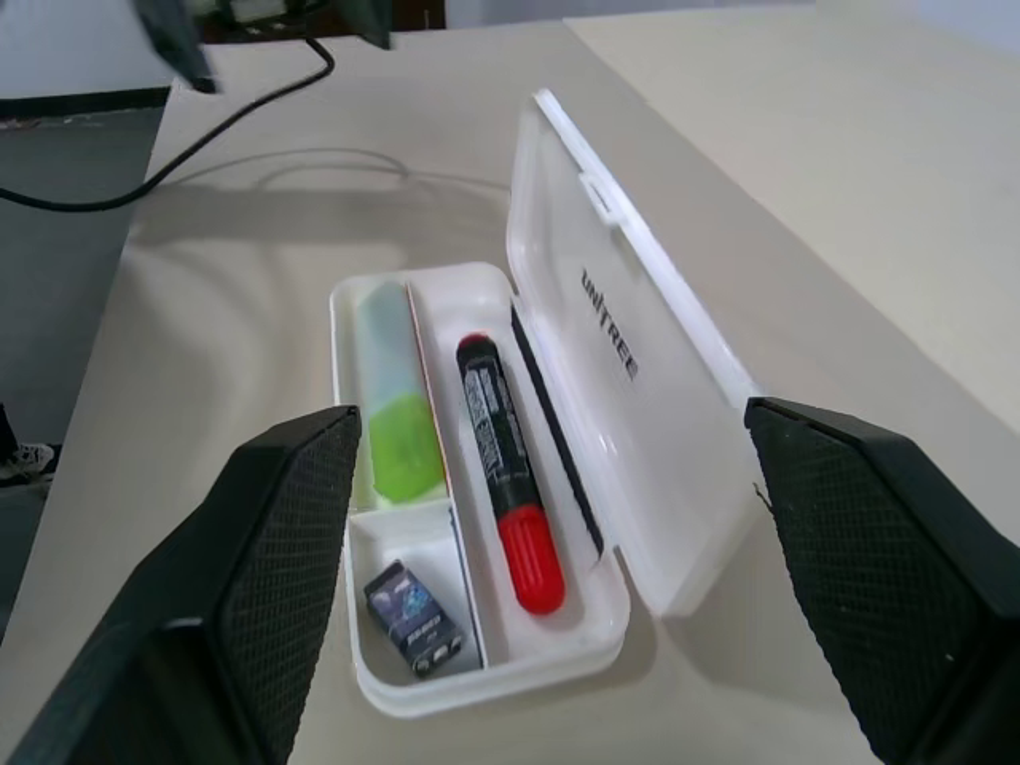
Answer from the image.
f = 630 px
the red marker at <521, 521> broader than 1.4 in Nope
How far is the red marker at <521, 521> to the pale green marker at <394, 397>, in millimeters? 77
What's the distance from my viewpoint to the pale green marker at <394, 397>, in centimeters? 25.0
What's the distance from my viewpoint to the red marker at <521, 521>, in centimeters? 20.7
